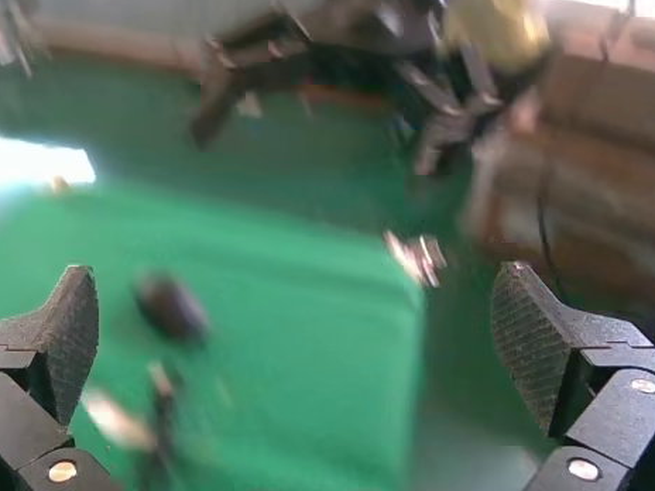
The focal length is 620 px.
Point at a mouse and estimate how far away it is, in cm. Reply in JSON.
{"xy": [170, 308], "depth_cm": 49.8}
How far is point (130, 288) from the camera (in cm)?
52.3
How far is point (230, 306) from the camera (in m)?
0.52
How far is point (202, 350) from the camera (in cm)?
48.9
